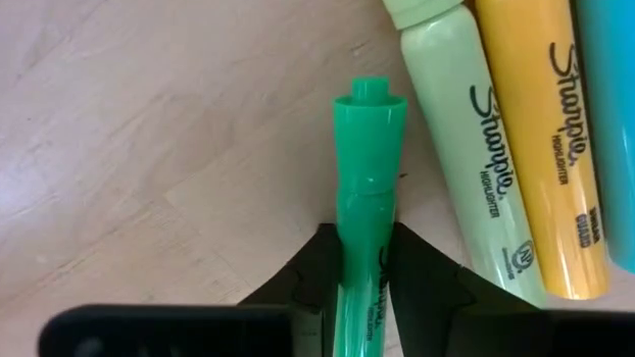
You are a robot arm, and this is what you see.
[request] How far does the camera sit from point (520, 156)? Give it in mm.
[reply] Looks like 82 mm.
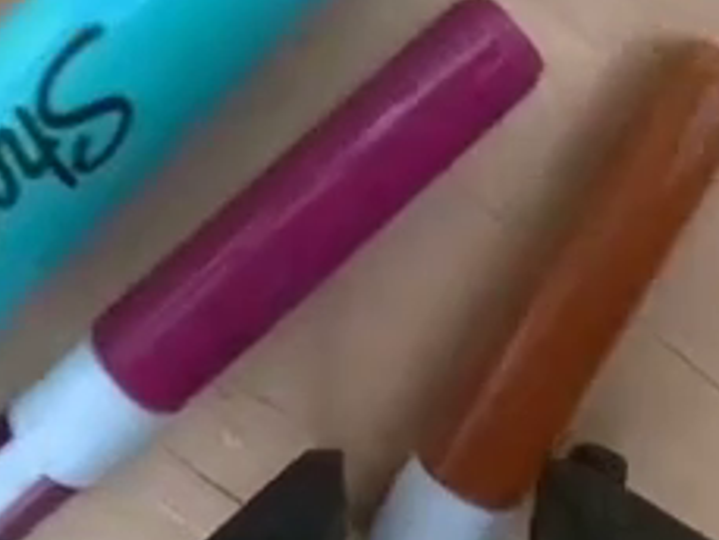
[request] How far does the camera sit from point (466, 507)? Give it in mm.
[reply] Looks like 102 mm.
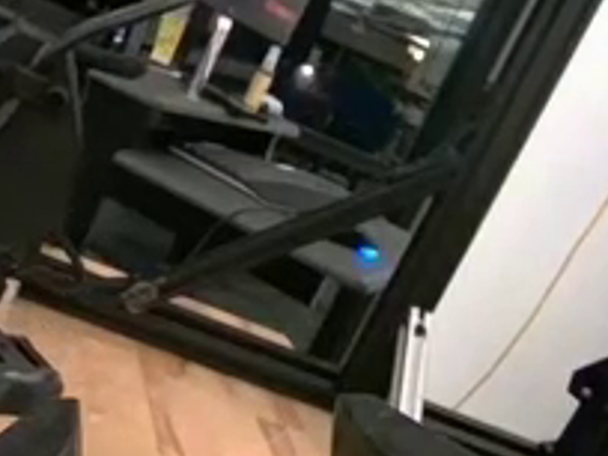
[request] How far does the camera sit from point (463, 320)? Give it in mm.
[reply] Looks like 871 mm.
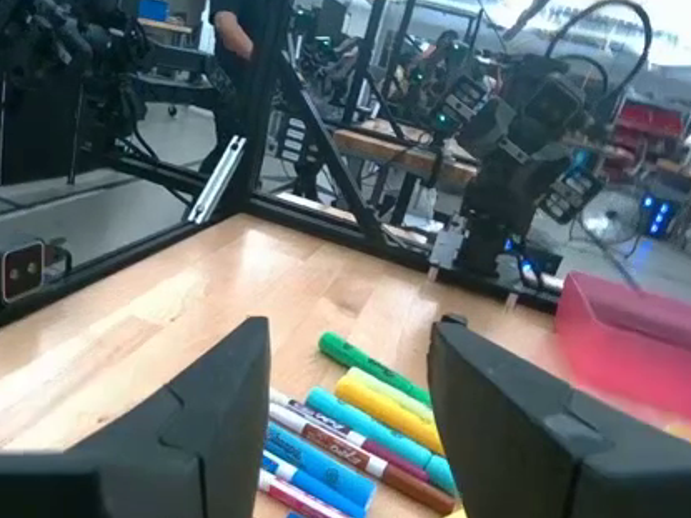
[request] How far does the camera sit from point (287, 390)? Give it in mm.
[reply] Looks like 447 mm.
